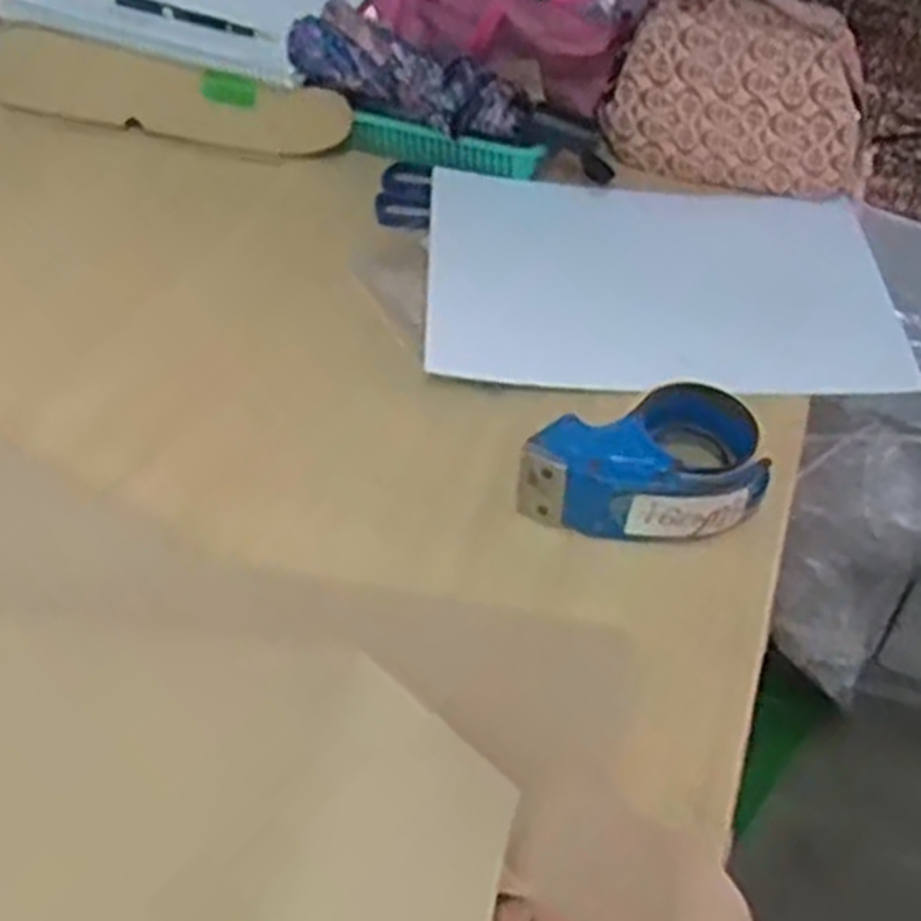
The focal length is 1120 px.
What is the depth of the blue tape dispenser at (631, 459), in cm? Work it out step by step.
Opposite edges: (519, 462), (769, 462)
Actual size ≈ 16.2 cm
Apparent size = 769 - 519 = 250 px
Depth = focal length · actual size / apparent size = 1120 · 16.2 / 250 = 72.6 cm
